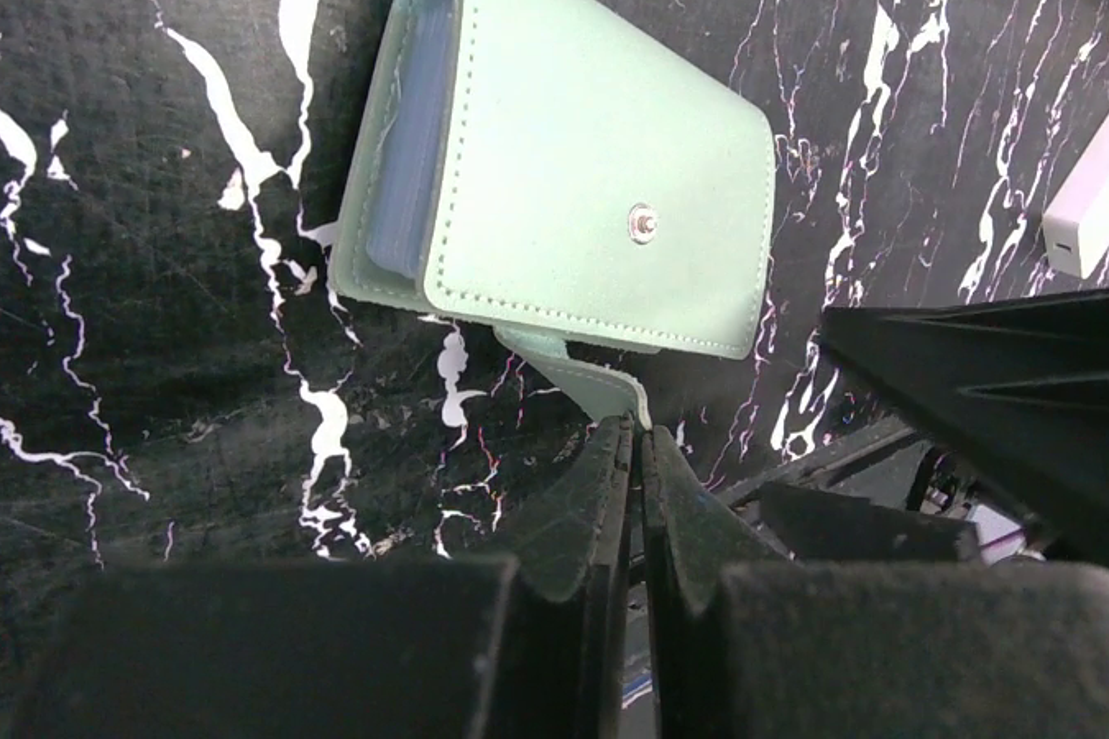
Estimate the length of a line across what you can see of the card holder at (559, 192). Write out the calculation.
Actual size: about 10.8 cm
Opposite edges: (370, 95), (765, 283)
Apparent size = sqrt((765 - 370)^2 + (283 - 95)^2) = 437 px
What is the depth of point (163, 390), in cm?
14.2
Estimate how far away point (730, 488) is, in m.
0.310
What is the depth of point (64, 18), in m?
0.110
